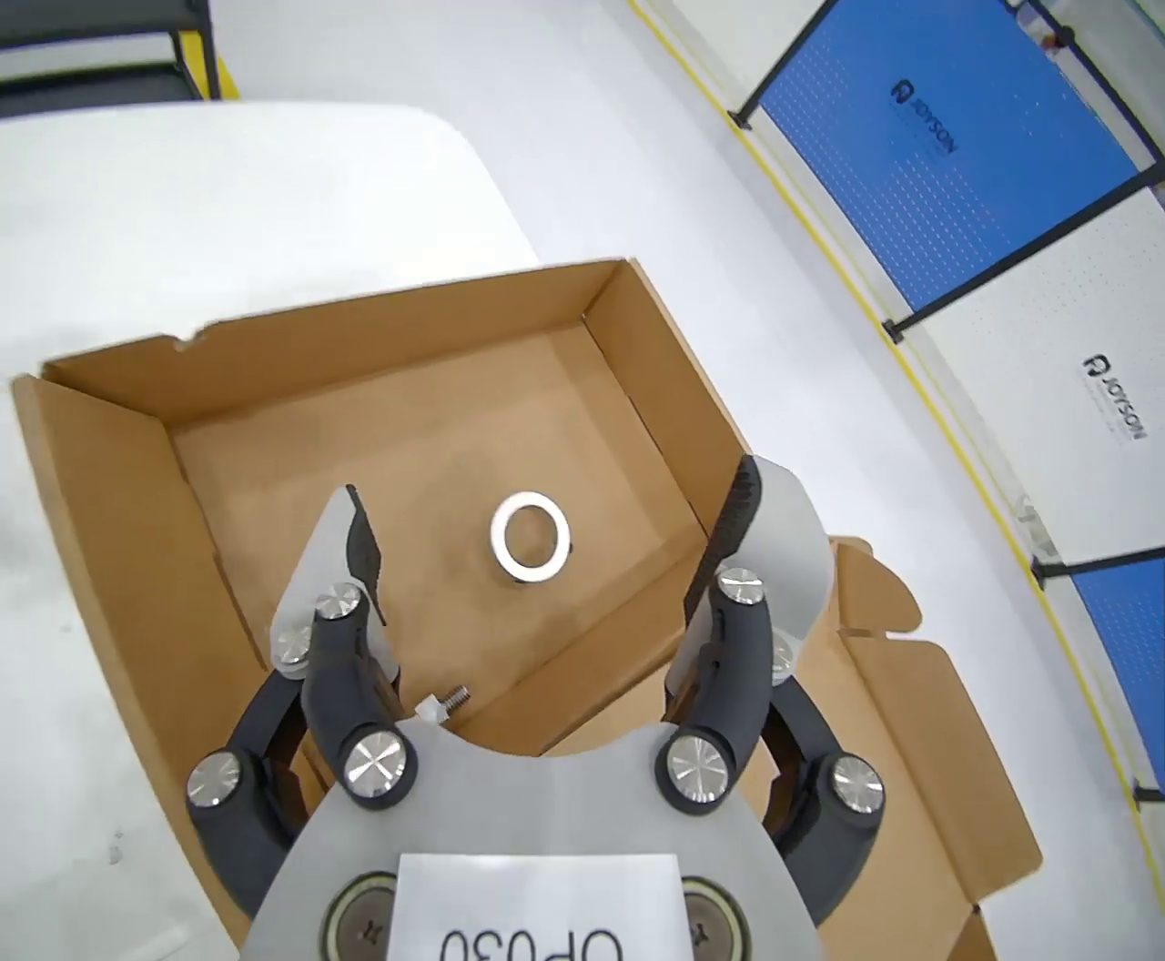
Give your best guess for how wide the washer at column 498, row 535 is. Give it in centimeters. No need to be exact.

5 cm

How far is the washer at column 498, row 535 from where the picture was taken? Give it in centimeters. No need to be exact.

26 cm

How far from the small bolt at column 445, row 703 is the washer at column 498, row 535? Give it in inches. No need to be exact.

3 in

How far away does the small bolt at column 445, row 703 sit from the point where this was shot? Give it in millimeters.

222 mm

